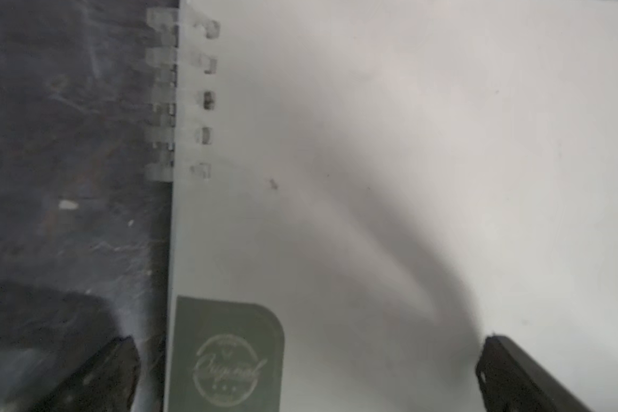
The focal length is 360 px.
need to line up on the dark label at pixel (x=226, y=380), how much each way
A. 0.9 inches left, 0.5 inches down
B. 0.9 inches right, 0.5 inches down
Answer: A. 0.9 inches left, 0.5 inches down
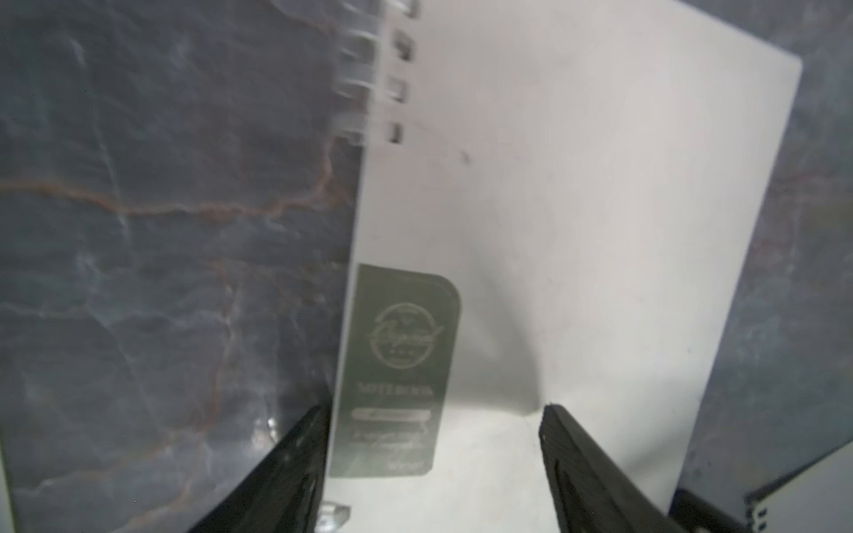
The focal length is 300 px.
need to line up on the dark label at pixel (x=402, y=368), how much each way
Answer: 0.4 inches left, 0.5 inches up
